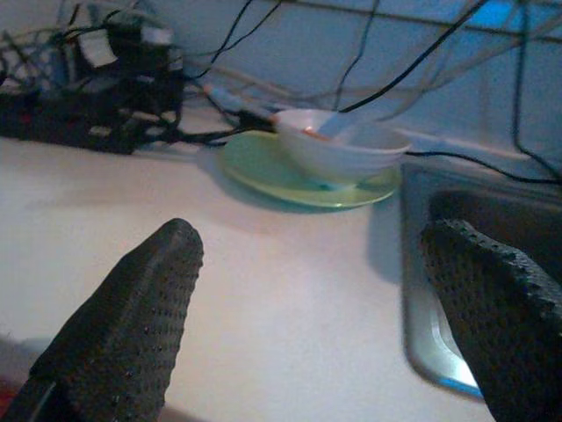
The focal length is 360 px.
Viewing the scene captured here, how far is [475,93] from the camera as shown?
1.710ft

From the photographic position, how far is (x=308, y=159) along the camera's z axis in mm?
373

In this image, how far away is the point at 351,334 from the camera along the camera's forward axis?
0.229m

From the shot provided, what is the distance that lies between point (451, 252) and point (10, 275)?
0.278 metres

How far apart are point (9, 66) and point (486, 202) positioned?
0.736 metres

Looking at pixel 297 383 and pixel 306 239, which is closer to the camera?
pixel 297 383

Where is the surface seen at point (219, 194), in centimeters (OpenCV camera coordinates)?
(-6.7, -1.7, 37.1)

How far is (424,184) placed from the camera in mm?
488

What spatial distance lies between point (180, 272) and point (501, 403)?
0.237 feet

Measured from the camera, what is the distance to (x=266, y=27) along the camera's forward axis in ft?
1.881

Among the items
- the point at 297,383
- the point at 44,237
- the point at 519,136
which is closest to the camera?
the point at 297,383

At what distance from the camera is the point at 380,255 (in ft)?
1.028

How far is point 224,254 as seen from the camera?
28.5 cm

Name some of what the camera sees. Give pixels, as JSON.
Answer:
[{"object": "bowl", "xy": [337, 145]}]

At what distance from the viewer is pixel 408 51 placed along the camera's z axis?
1.689ft

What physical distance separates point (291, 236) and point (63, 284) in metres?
0.177

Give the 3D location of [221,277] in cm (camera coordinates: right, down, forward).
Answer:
(-4.6, 4.8, 26.1)

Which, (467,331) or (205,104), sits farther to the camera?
(205,104)
